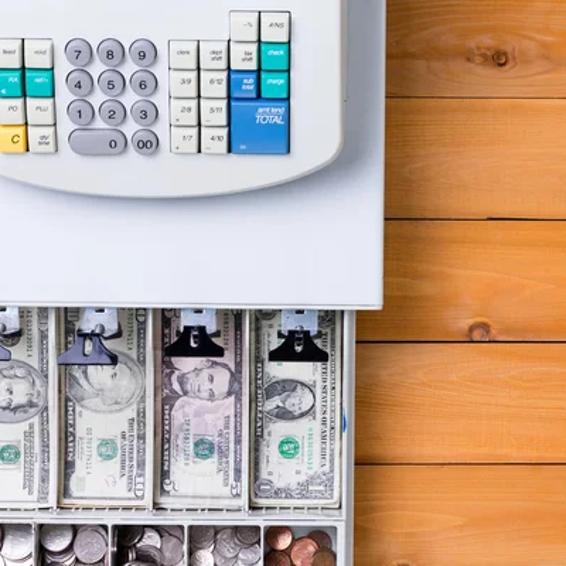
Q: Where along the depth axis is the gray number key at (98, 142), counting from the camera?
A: 0.851 m
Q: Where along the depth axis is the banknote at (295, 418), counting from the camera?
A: 0.980 m
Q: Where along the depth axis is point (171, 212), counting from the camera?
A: 0.881 m
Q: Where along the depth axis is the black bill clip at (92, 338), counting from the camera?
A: 0.926 m
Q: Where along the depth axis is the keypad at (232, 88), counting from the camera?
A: 0.847 m
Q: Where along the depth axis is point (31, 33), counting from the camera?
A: 0.845 m
